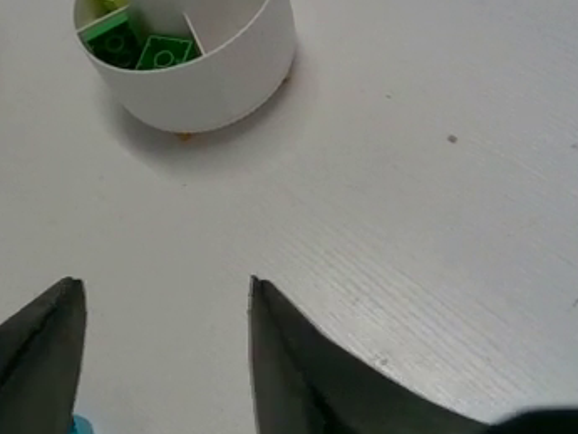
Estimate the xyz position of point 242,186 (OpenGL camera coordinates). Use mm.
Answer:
(-34, 21, -468)

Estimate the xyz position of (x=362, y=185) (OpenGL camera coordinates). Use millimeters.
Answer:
(48, 21, -452)

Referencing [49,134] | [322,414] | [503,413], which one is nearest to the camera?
[322,414]

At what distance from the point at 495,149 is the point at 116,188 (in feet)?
0.873

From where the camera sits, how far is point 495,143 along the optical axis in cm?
44.9

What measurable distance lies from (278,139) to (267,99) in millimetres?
38

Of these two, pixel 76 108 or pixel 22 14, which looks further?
pixel 22 14

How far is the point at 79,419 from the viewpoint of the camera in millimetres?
396

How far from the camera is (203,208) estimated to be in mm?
465

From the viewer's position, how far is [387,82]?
19.09 inches

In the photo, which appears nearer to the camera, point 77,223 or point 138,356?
point 138,356

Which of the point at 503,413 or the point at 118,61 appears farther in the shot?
the point at 118,61

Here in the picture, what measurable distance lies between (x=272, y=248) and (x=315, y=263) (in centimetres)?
3.1

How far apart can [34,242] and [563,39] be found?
0.403 metres

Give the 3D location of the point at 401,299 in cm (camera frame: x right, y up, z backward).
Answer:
(6.7, -5.0, -41.2)

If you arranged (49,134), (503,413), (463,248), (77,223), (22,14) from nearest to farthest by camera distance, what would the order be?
(503,413) < (463,248) < (77,223) < (49,134) < (22,14)

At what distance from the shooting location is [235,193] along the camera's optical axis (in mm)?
467

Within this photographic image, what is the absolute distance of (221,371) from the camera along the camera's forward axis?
41.0 cm

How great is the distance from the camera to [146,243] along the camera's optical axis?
461 mm

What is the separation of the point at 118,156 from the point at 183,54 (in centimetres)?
10.6

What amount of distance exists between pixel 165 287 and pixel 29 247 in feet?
0.393

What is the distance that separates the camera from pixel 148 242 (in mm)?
461

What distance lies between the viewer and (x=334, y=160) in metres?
0.464
